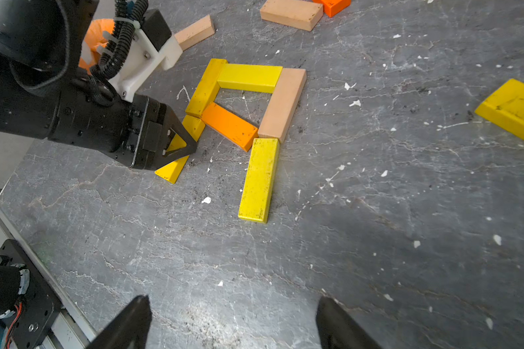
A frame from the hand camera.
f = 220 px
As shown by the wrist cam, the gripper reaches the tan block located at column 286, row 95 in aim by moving up.
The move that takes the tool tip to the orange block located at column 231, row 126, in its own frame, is 0.3 inches to the left, 0.7 inches up and 8.7 inches forward.
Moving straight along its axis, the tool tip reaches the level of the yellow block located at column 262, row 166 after 6.6 inches.
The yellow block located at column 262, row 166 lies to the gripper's right.
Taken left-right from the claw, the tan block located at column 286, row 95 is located 2.3 inches to the right.
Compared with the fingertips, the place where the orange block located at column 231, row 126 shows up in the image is higher.
